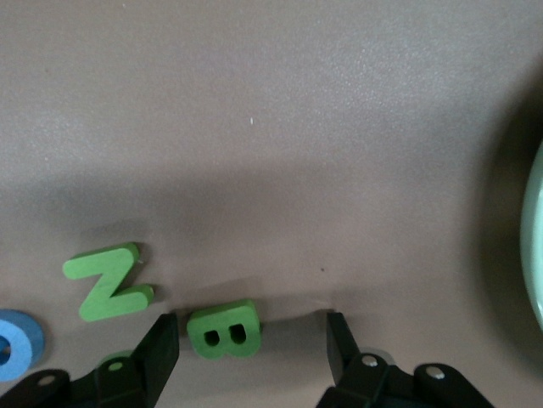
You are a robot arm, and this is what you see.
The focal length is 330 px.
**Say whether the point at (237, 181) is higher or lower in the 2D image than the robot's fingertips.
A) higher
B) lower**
A

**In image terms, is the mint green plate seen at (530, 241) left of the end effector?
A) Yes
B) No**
B

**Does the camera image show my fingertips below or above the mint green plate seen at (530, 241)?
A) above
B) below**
B

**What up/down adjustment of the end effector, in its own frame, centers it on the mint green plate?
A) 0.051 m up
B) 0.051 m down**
A

